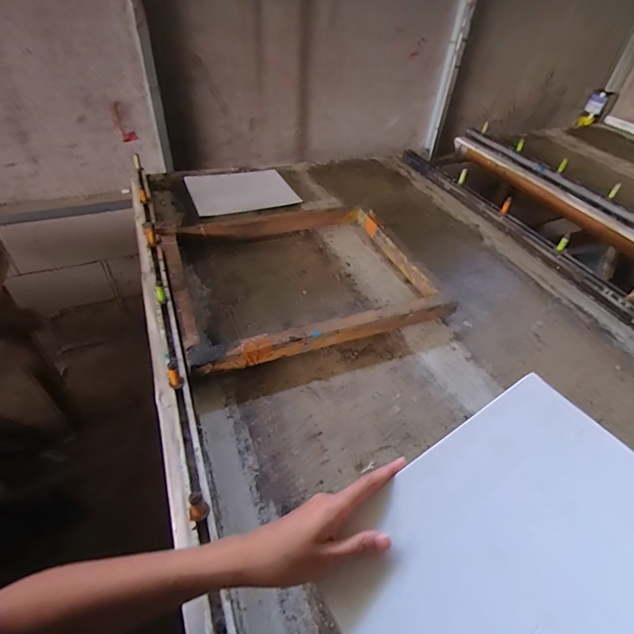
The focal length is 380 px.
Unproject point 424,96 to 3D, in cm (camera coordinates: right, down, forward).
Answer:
(50.2, -103.0, 176.6)

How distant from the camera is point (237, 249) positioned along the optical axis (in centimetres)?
87.7

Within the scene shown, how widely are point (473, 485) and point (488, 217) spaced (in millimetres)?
902

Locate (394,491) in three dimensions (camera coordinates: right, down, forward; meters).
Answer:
(0.068, 0.152, 0.330)

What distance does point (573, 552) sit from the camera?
0.288m

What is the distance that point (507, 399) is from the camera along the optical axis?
356 mm

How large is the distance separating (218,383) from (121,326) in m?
1.283

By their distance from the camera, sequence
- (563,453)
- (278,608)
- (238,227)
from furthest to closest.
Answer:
(238,227) > (278,608) > (563,453)

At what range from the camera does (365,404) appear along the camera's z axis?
1.971 ft

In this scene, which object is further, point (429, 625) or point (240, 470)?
point (240, 470)

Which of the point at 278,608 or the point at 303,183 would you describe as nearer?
the point at 278,608

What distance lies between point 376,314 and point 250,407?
0.897 ft

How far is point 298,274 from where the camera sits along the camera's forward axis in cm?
83.3

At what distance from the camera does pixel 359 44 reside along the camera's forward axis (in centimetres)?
157.6

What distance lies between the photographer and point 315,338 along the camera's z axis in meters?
0.639

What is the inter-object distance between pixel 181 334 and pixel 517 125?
2209 millimetres

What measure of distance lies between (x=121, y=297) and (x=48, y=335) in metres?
0.320

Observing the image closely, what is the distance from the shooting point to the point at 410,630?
283 millimetres

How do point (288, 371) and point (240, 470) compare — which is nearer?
point (240, 470)

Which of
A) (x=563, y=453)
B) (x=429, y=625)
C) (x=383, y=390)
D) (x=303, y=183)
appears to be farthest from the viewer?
(x=303, y=183)

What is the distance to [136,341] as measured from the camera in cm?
166.1

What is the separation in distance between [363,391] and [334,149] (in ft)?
4.773

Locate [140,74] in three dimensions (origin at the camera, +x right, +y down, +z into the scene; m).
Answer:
(-0.599, -0.823, 1.287)
